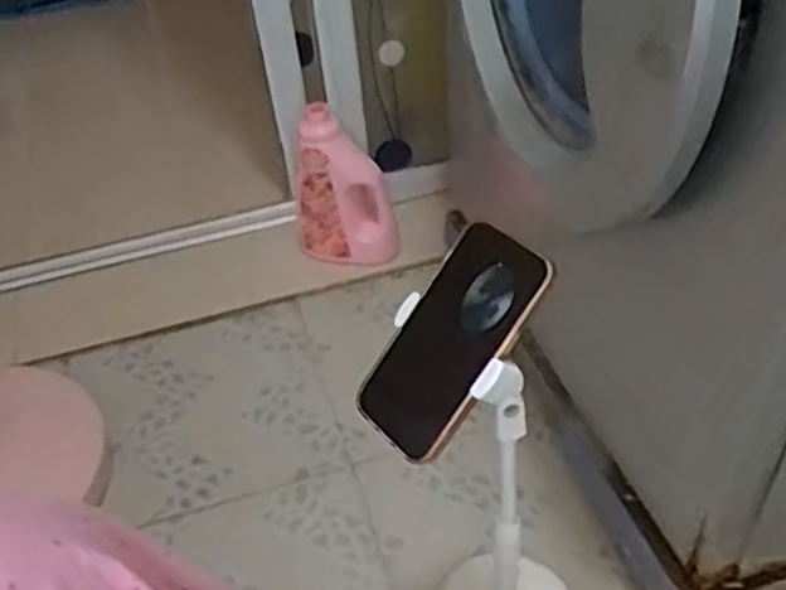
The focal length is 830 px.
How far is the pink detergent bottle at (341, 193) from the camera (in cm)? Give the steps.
Endpoints: (323, 102), (339, 263)
Actual size: about 21.3 cm
Size in pixels = sqrt((339 - 323)^2 + (263 - 102)^2) = 162 px
Depth = focal length * actual size / size in pixels = 830 * 21.3 / 162 = 109.1 cm
